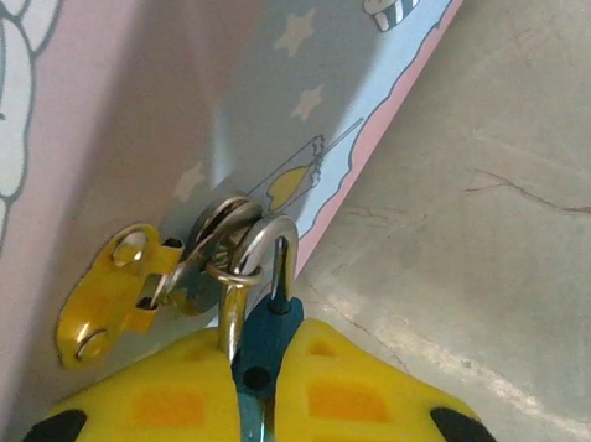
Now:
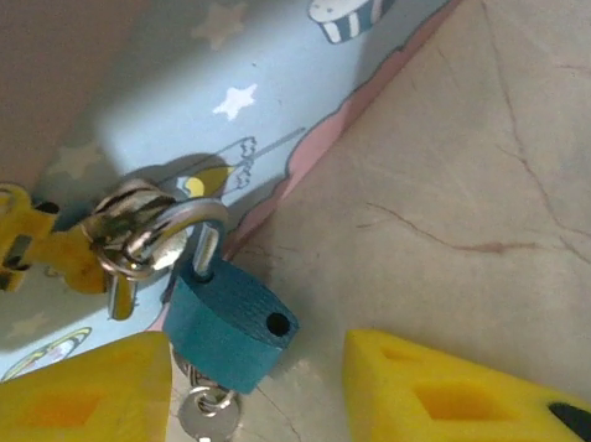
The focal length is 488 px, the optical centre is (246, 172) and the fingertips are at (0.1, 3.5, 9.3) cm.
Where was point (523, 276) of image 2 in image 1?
out of view
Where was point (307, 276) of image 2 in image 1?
[414, 234]
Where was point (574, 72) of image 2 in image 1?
out of view
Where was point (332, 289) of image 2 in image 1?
[440, 244]
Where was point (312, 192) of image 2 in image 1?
[416, 160]
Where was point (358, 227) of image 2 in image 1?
[467, 191]
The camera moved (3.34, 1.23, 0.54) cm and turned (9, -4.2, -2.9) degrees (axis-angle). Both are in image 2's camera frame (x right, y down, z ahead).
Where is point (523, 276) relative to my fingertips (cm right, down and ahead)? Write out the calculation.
In image 1: out of view, so can't triangulate
Estimated depth ≈ 7.8 cm
Right of the camera = (x - centre x) × depth / focal length = (523 - 246) × 7.8 / 488 = 4.4 cm
Down from the camera = (y - centre y) × depth / focal length = (276 - 172) × 7.8 / 488 = 1.7 cm
Offset = (right, down, depth) - fingertips = (4.4, 1.7, 7.8) - (0.1, 3.5, 9.3) = (4.3, -1.8, -1.5) cm
If I closed now, would that point be between the fingertips? no
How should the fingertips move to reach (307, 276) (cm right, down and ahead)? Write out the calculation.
In image 1: (414, 234)
Lens distortion: small
With the camera's turn undone = (414, 234) rotated by (-9, 4.2, 2.9) degrees = (456, 327)
Parallax in x = 456 - 307 = 149 px
Pixels from centre = 456 - 246 = 210 px
Depth = (focal length × move right - pixels from centre × move ahead) / parallax = (488 × 3.34 - 210 × 0.54) / 149 = (1629.92 - 113.4) / 149 = 1516.52 / 149 = 10.2 cm
Right of the camera = (x - centre x) × depth / focal length = (307 - 246) × 10.2 / 488 = 1.3 cm
Down from the camera = (y - centre y) × depth / focal length = (276 - 172) × 10.2 / 488 = 2.2 cm
Offset = (right, down, depth) - fingertips = (1.3, 2.2, 10.2) - (0.1, 3.5, 9.3) = (1.2, -1.3, 0.9) cm
If I closed now, would that point be between the fingertips? maybe
